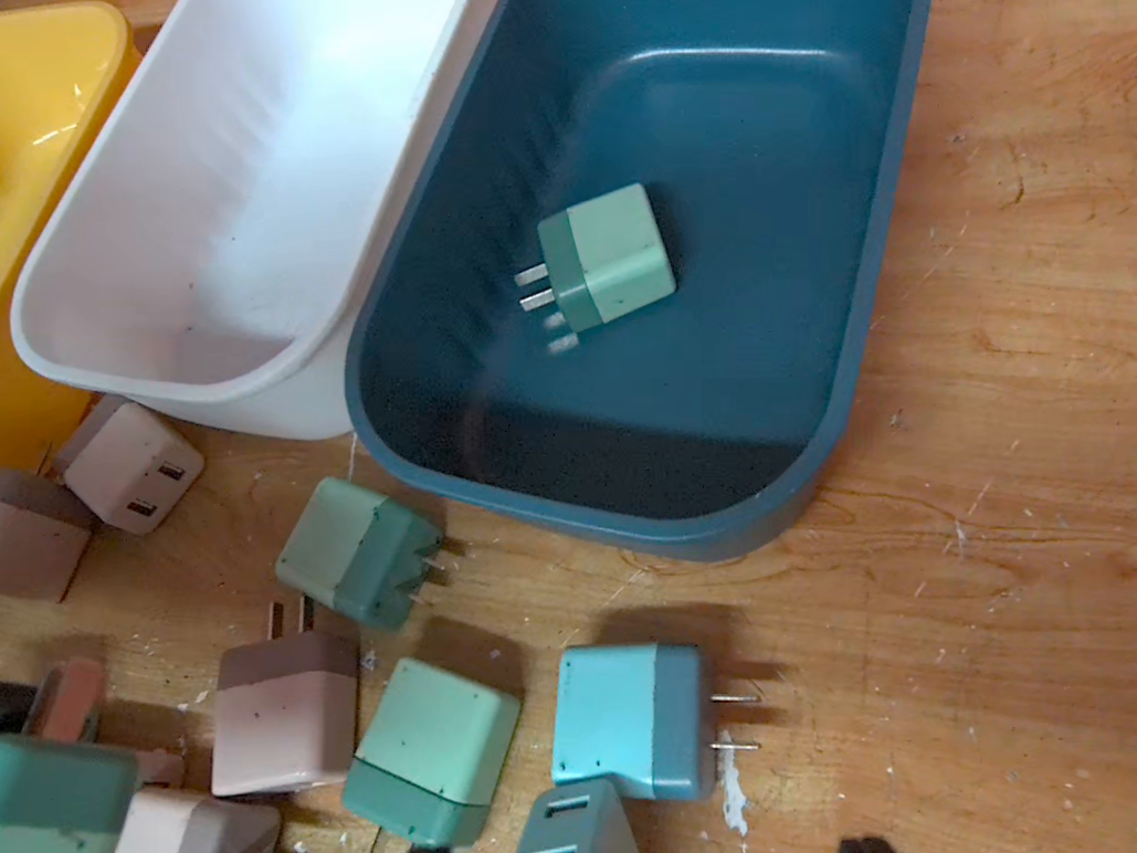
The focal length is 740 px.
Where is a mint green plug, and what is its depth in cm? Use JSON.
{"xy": [427, 767], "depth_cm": 22.9}
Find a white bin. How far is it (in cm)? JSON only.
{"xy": [220, 229], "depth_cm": 38.2}
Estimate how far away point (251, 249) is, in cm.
37.8
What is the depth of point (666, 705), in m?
0.22
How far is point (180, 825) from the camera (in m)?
0.24
